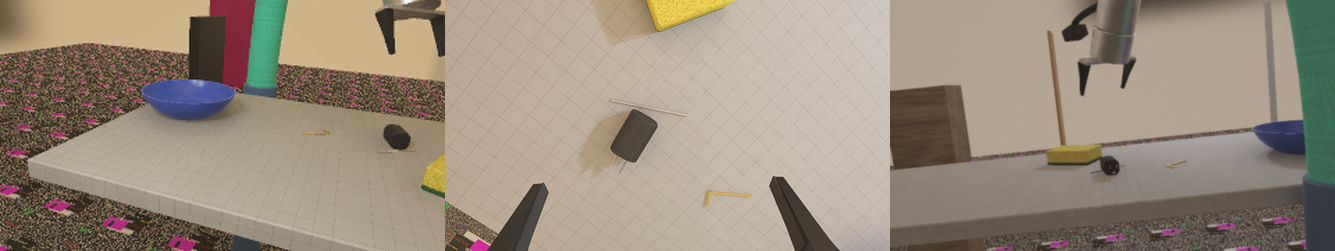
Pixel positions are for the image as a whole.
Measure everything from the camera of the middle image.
How much distance separates the camera from point (663, 139)?
A. 20.5 inches
B. 11.1 inches

B.

As seen in the photo, which lies farther from the camera: the charger near (633, 137) or the hex key near (725, 194)?
A. the hex key
B. the charger

A.

Point (614, 1) vs point (685, 245), which is nearer the lens?
A. point (614, 1)
B. point (685, 245)

A.

How far away does point (772, 199) sit from the point where this was shot?
A. 12.2 inches
B. 17.9 inches

A.

What is the direct line distance between the charger near (633, 137) and the hex key near (725, 194)?
A. 5.2 inches
B. 42.4 inches
C. 10.5 inches
D. 21.1 inches

A.

